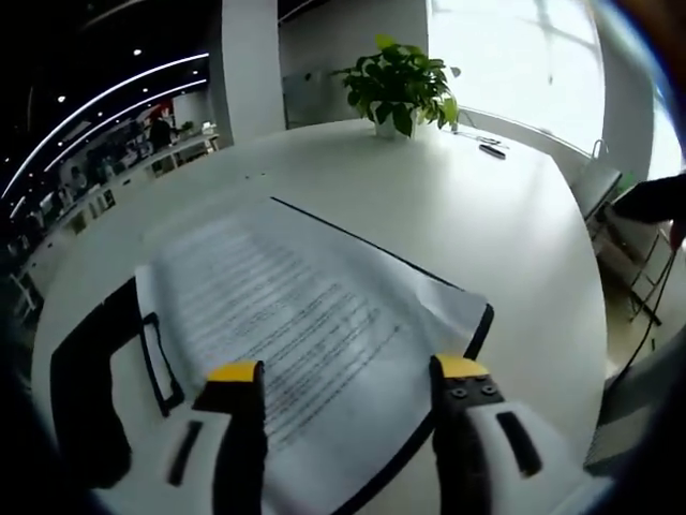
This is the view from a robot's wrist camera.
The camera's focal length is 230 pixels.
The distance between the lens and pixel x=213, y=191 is 38 cm.
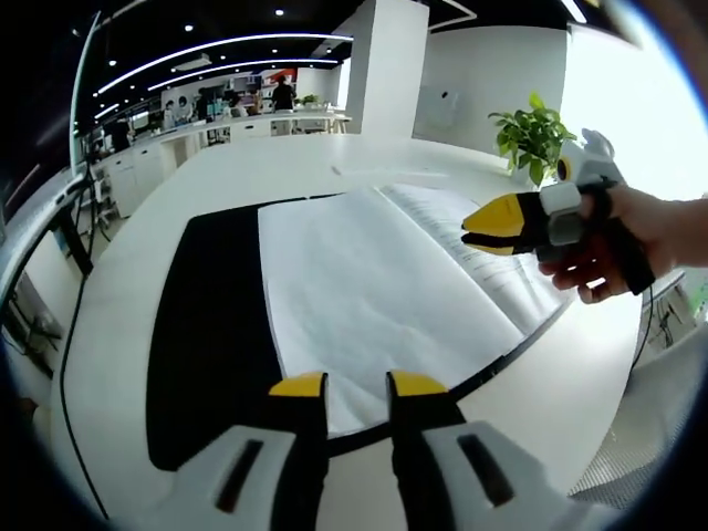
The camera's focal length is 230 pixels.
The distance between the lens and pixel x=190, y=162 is 56 cm.
